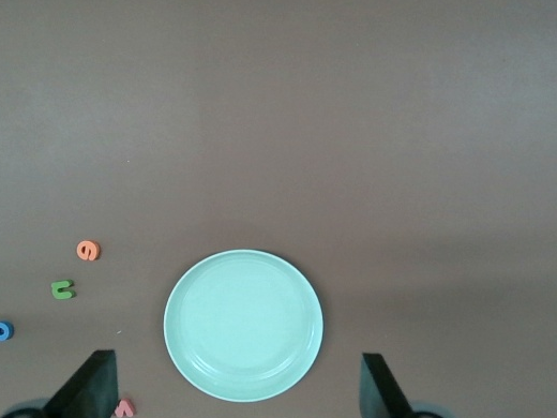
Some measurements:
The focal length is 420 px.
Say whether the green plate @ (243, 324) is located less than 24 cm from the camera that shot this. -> no
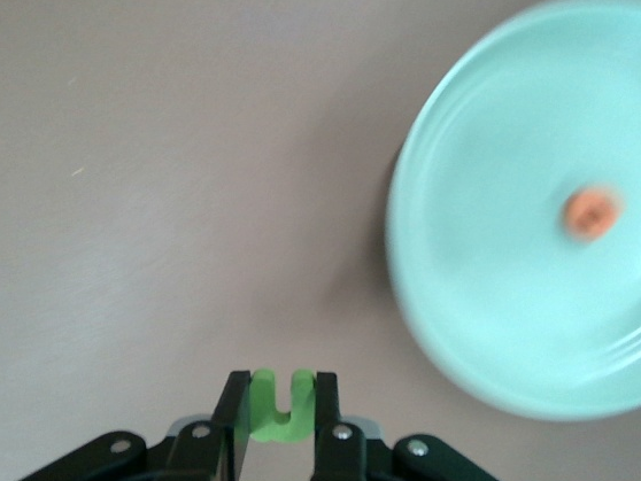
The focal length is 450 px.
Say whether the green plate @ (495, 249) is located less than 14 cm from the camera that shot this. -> no
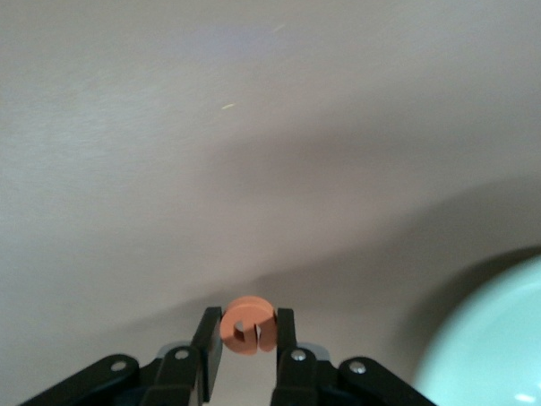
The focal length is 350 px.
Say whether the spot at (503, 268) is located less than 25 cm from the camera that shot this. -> yes
